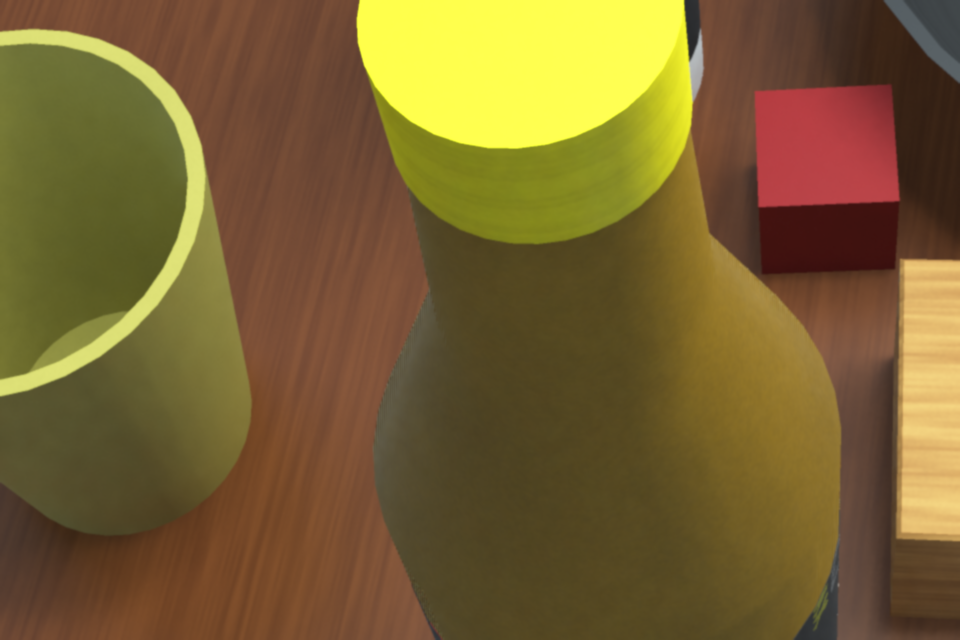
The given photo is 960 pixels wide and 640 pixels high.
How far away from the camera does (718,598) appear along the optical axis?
0.267m

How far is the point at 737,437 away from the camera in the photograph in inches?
10.06

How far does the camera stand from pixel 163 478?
1.380ft

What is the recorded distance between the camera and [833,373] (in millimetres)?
437

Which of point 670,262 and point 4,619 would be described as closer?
point 670,262

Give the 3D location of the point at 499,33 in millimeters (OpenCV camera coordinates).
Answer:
(2, -26, 203)

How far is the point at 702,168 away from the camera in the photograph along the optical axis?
0.463 meters

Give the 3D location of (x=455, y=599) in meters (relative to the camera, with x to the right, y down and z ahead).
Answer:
(-0.003, 0.034, 0.274)

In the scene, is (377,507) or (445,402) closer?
(445,402)

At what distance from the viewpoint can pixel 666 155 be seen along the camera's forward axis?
8.26 inches

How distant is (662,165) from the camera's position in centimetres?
21.0

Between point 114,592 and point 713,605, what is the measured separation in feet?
0.645

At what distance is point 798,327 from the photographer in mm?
282

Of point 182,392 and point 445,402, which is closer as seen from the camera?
point 445,402

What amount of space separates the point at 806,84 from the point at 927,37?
55 mm

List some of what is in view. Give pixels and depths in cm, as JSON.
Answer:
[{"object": "cube", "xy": [827, 179], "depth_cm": 42.7}]

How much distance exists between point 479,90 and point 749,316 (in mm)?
68

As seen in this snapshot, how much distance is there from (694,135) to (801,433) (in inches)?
8.11
